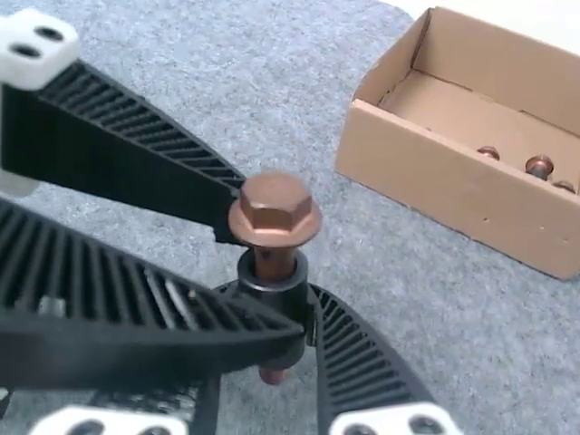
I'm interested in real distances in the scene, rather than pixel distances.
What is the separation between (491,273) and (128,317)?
0.274 metres

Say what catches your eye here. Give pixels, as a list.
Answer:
- black sleeve (274, 302)

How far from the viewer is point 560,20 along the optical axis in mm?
397

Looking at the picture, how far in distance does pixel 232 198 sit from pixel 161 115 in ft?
0.085

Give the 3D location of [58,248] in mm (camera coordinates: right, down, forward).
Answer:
(-42, 5, 72)

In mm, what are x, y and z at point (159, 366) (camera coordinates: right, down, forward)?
(-26, 28, 76)

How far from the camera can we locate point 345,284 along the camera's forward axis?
26.9cm

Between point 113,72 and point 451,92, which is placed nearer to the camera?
point 113,72

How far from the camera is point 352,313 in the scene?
111mm

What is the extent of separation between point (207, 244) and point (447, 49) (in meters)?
0.309

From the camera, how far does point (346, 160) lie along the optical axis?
31.8cm

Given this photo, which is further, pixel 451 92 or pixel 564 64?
pixel 451 92

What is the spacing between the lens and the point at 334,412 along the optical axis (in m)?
0.080

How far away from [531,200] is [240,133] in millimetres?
220

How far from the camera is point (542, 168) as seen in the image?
0.334 m

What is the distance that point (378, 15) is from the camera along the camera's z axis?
0.495m

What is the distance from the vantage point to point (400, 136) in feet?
0.920

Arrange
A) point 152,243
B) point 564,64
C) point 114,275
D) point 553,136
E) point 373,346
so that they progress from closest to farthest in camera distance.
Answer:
point 114,275 → point 373,346 → point 152,243 → point 564,64 → point 553,136
